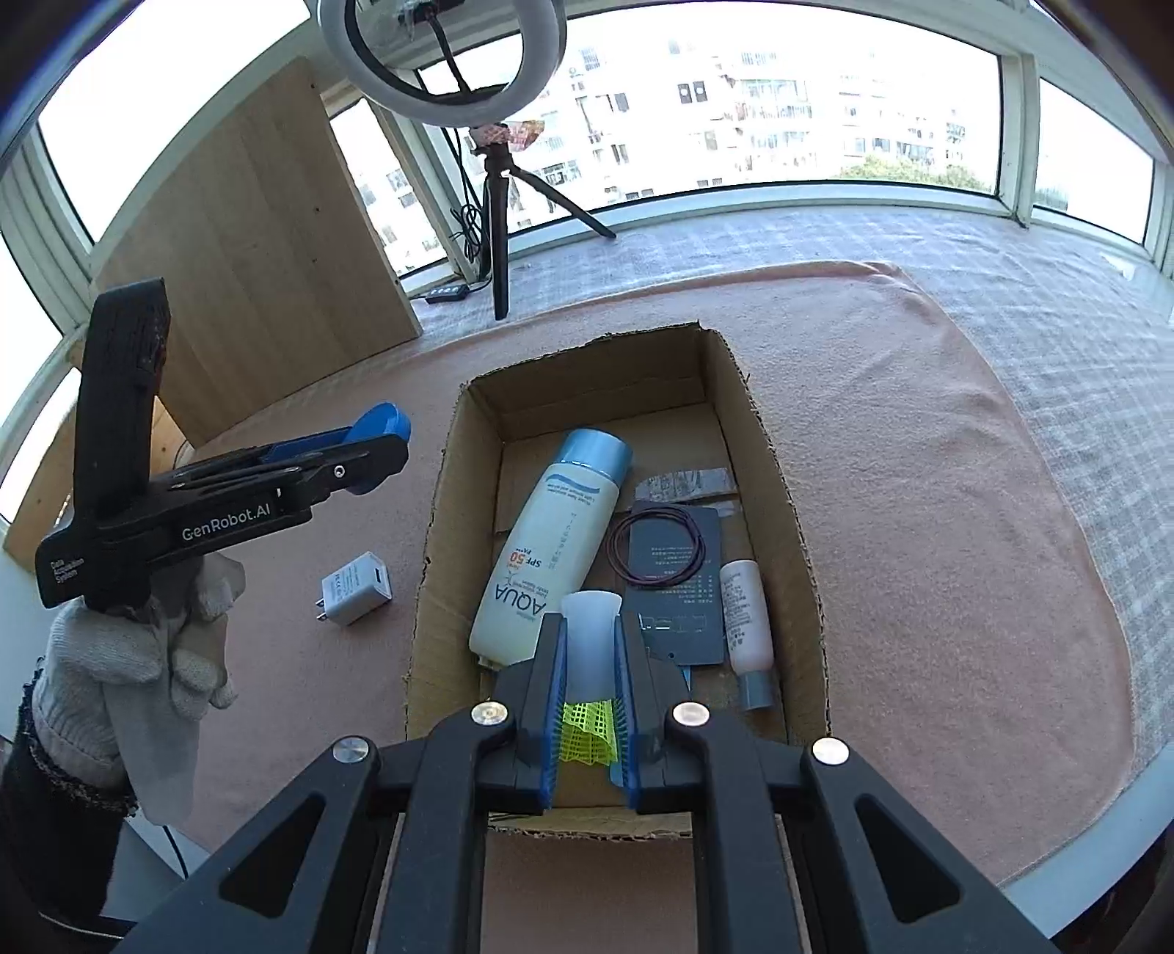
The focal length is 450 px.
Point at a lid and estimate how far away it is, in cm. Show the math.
Location: (588, 448)
Edges: (564, 441), (628, 465)
Size in the image = sqrt((628 - 564)^2 + (465 - 441)^2) = 68 px
Actual size ≈ 4.1 cm
Depth = focal length * actual size / size in the image = 450 * 4.1 / 68 = 27.1 cm
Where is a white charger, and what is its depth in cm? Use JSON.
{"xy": [352, 591], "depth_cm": 27.6}
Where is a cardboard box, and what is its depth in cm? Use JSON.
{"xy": [670, 392], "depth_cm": 29.6}
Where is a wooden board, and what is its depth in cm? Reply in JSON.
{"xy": [283, 289], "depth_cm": 42.4}
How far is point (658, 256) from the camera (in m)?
0.449
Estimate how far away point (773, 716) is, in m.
0.184
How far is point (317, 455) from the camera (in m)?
0.156
